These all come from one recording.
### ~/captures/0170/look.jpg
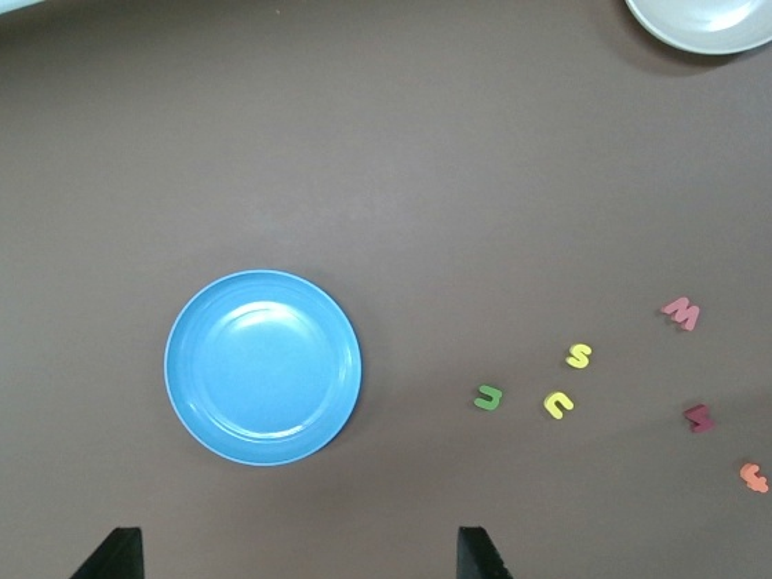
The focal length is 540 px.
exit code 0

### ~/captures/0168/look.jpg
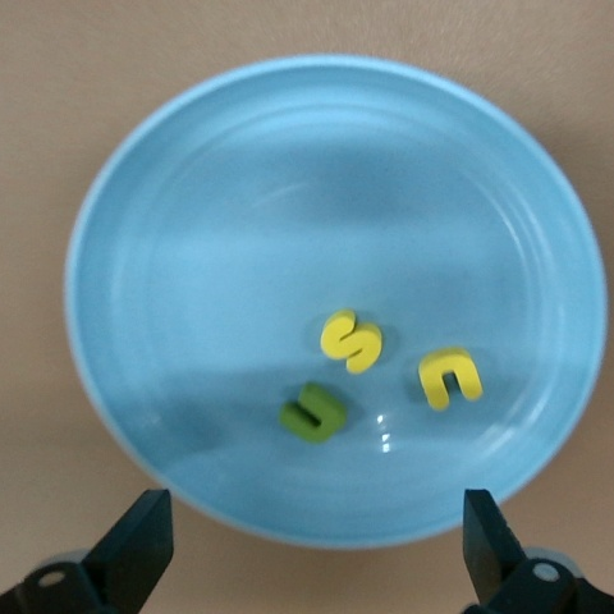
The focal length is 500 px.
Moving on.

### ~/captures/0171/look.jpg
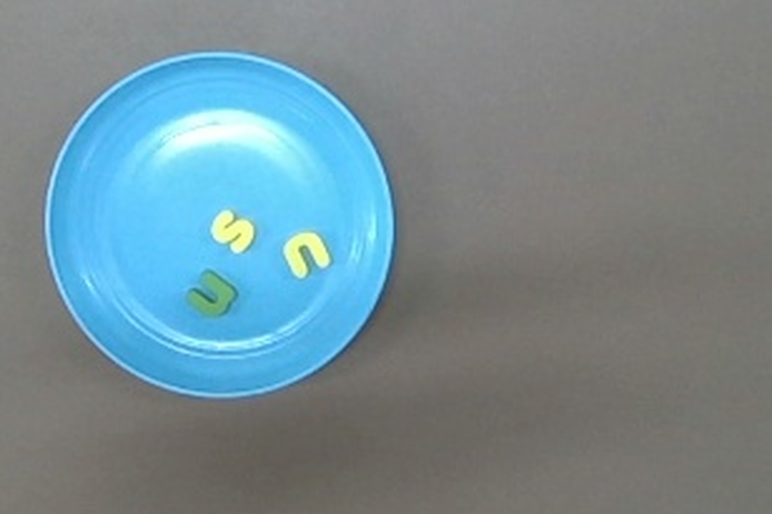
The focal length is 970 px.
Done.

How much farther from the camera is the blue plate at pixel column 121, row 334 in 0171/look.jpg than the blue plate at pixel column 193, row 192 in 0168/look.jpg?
38.8 centimetres

